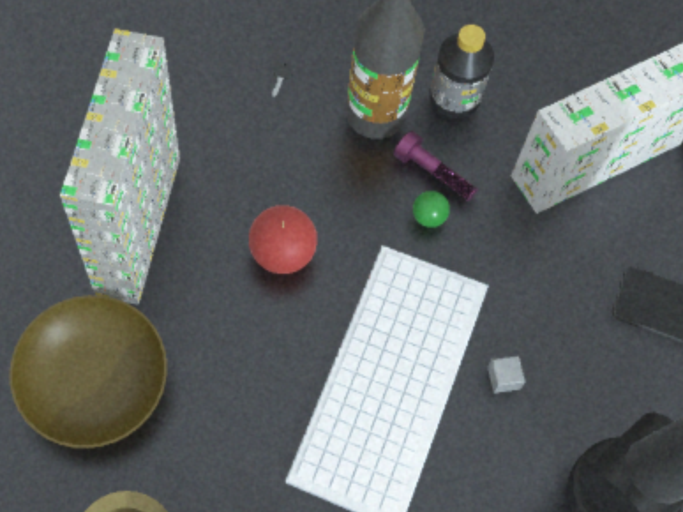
[request] Check whether the distance from the camera to the keyboard at (x=387, y=387) is below 0.94 metres. Yes or no?
[reply] no
[request] The block at (x=505, y=375) — depth (m)?
[reply] 1.35 metres
[request] What is the Euclidean distance between the block at (x=505, y=375) and pixel (x=576, y=498) (m)?
[reply] 0.15 metres
